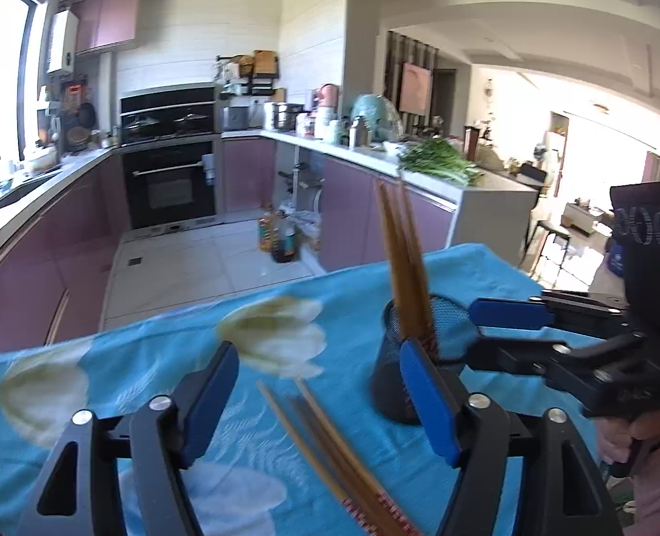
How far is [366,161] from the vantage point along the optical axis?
1085 mm

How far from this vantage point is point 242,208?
7.845 ft

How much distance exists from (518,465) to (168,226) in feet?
8.197

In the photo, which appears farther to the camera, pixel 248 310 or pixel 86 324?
pixel 86 324

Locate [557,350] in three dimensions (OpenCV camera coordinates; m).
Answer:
(0.106, 0.038, 0.101)

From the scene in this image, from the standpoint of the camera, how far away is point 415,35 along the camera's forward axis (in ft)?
8.989

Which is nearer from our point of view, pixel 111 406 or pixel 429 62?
pixel 111 406

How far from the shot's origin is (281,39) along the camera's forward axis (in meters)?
2.167

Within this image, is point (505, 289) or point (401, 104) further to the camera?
point (401, 104)

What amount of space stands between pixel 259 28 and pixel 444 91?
2.719 meters

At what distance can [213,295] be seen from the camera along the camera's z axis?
60.63 inches

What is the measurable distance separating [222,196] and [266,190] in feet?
1.291

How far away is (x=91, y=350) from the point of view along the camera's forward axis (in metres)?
0.237

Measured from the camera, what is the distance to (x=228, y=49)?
202.9cm

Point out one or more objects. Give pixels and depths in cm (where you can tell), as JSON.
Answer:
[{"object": "tiled kitchen floor", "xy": [183, 266], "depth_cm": 176.1}, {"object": "black mesh holder", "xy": [392, 366]}, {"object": "oven", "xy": [169, 186], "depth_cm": 197.4}, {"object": "blue flowered cloth", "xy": [126, 366], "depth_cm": 24.1}]

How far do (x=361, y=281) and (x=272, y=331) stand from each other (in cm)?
15.4

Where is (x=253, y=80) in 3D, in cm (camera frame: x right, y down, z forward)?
(-70.2, -177.8, 228.2)

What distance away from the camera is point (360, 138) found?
136.0 cm
